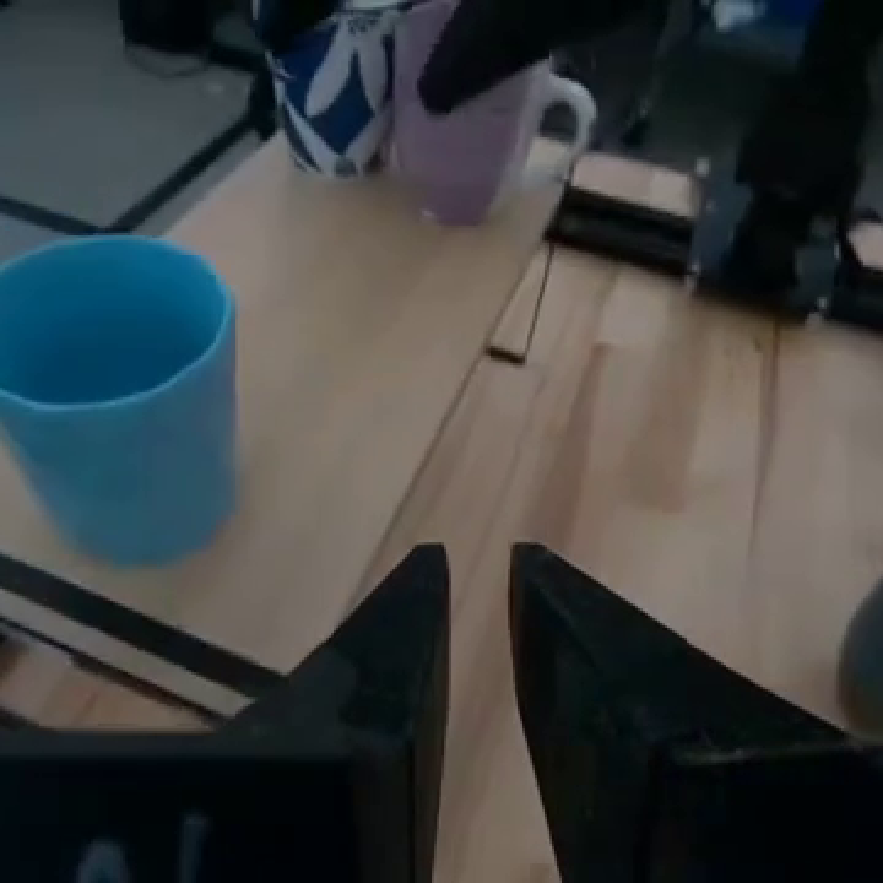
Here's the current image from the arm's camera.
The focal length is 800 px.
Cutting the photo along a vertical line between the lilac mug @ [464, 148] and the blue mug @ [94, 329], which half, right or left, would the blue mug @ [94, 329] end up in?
Left.
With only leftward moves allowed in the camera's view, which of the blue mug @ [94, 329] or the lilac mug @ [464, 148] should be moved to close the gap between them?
The lilac mug.
